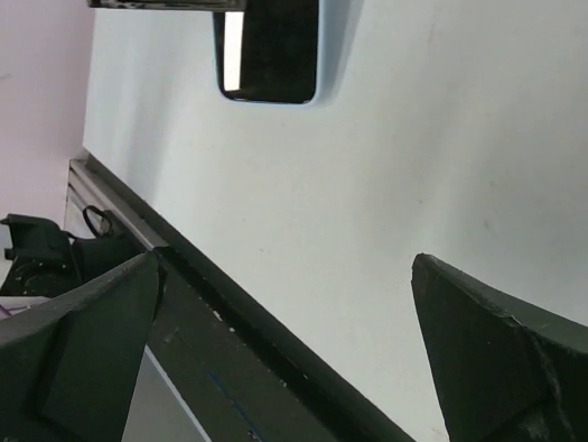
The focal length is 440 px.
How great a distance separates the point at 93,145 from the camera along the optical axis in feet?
2.264

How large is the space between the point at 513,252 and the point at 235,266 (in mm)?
243

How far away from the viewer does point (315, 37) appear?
0.920 feet

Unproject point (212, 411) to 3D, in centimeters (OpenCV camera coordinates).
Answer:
(-7.9, 18.2, 42.1)

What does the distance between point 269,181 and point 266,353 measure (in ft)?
0.467

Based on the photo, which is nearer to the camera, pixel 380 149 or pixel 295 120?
pixel 380 149

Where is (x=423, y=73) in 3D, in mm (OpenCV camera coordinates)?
(73, -82, 244)

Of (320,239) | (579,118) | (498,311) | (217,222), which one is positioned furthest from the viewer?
(217,222)

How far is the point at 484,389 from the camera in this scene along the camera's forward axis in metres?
0.096

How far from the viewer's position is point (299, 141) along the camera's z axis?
1.059 feet

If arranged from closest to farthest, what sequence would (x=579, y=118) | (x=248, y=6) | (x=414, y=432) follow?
(x=579, y=118)
(x=414, y=432)
(x=248, y=6)

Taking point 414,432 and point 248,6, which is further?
point 248,6

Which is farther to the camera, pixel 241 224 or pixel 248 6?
pixel 241 224

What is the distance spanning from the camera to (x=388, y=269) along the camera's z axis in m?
0.267

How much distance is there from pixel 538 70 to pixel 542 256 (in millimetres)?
85

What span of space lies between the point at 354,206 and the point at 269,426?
198 mm

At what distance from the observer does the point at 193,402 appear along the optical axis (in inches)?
17.65

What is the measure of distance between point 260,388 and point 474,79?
281 mm

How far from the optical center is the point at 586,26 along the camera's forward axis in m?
0.184

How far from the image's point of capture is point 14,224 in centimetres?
46.8

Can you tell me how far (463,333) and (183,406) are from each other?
0.431 meters

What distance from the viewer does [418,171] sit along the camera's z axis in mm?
248

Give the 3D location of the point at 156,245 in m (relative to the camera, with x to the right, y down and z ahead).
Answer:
(-0.161, 0.028, 0.511)
